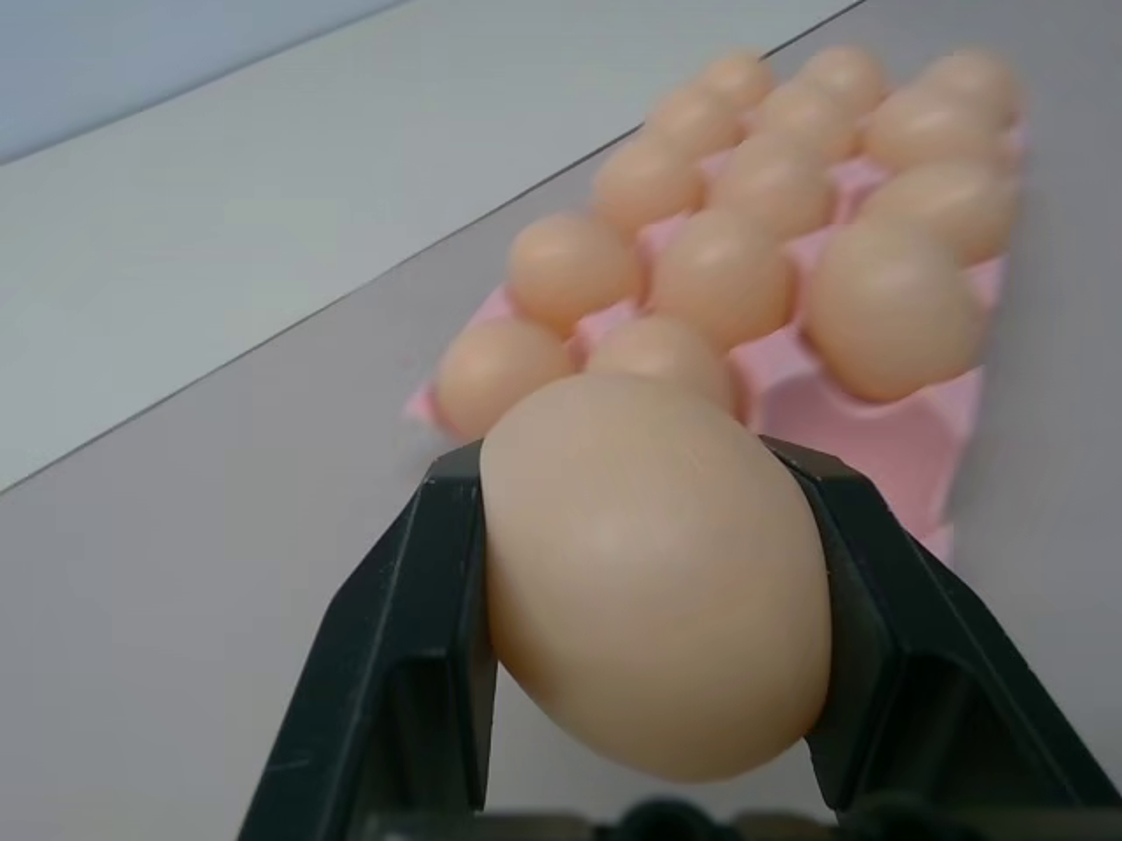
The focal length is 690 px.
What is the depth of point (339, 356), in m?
0.247
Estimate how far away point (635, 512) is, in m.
0.069
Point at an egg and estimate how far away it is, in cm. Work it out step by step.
Location: (894, 316)
Opposite edges: (841, 232), (931, 382)
Apparent size = sqrt((931 - 841)**2 + (382 - 232)**2) = 175 px
Actual size ~ 4.3 cm
Depth = focal length * actual size / apparent size = 690 * 4.3 / 175 = 17.0 cm
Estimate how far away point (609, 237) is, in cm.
20.1
